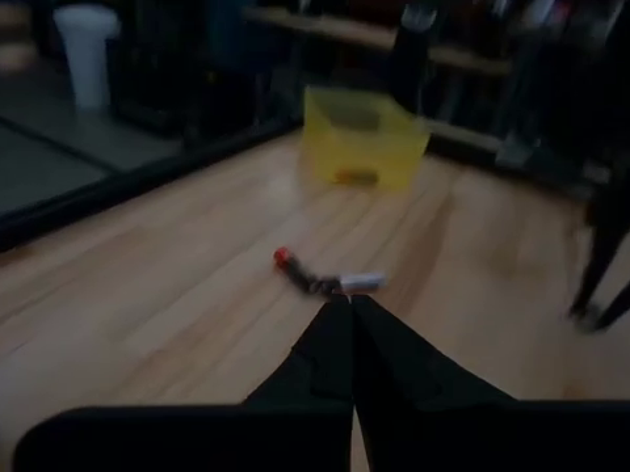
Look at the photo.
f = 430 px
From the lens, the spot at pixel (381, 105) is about 2.1 feet away.
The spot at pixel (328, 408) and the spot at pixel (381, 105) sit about 2.1 feet from each other.
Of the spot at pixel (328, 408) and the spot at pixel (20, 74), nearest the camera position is the spot at pixel (328, 408).
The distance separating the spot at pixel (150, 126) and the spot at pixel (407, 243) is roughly 9.3 feet.
